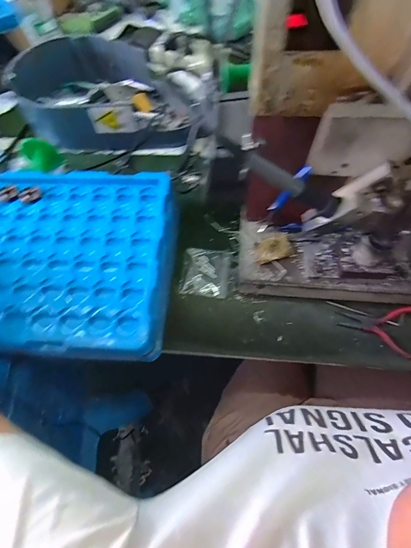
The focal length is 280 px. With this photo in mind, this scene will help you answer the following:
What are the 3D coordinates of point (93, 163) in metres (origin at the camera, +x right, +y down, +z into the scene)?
(-0.223, -0.221, 0.566)

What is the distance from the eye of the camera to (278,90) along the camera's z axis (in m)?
0.26

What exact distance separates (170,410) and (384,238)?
3.109ft

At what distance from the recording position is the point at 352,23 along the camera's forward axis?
211 mm

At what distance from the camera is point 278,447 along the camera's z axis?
0.26m

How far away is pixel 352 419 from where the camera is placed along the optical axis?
1.007 feet

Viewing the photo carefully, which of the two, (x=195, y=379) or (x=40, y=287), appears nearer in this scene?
(x=40, y=287)

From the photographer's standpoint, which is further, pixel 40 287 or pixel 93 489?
pixel 40 287

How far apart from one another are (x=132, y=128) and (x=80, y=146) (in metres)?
0.13

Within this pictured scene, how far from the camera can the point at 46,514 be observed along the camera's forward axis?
0.576 ft

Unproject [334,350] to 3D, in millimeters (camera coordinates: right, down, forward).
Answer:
(179, 106, 395)

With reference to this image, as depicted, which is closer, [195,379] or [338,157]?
[338,157]

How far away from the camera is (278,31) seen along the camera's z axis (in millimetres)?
220

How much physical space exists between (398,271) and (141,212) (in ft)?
1.18

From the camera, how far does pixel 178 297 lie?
430 mm

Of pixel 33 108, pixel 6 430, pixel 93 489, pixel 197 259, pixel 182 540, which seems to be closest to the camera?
pixel 182 540

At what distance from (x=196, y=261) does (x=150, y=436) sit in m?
0.80

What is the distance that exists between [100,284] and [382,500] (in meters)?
0.36

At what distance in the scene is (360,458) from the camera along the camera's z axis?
0.26 meters

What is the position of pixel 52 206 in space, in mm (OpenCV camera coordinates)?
(-238, -105, 441)

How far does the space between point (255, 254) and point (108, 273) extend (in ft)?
0.68

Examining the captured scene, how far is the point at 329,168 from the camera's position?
0.26m

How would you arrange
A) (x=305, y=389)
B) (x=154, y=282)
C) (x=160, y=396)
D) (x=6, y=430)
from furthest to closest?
1. (x=160, y=396)
2. (x=305, y=389)
3. (x=154, y=282)
4. (x=6, y=430)
